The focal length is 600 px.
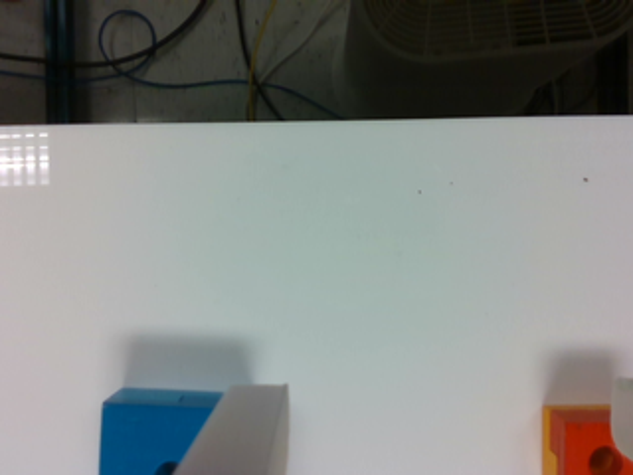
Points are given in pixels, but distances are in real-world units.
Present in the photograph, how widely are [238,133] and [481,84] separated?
2.569 ft

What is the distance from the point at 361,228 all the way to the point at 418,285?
4.3 centimetres

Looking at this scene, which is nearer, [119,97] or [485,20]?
[485,20]

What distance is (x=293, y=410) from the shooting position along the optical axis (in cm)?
32.4

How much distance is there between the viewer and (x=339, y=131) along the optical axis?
1.057 feet

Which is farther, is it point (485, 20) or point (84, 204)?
point (485, 20)

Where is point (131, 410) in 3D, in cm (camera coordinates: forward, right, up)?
(29.5, -9.0, -8.4)

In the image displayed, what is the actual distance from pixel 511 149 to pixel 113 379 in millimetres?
243

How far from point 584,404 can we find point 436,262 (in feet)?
0.352

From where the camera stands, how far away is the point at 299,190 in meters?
0.322

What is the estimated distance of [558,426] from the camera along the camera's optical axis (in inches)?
11.91

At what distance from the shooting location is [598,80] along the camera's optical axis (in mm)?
1310

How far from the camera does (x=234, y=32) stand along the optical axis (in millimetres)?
1303

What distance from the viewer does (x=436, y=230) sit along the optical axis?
0.322 meters

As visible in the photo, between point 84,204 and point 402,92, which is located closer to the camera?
point 84,204

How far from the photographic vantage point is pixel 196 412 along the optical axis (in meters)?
0.295

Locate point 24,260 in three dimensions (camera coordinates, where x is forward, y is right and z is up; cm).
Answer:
(32.3, -15.5, -1.3)
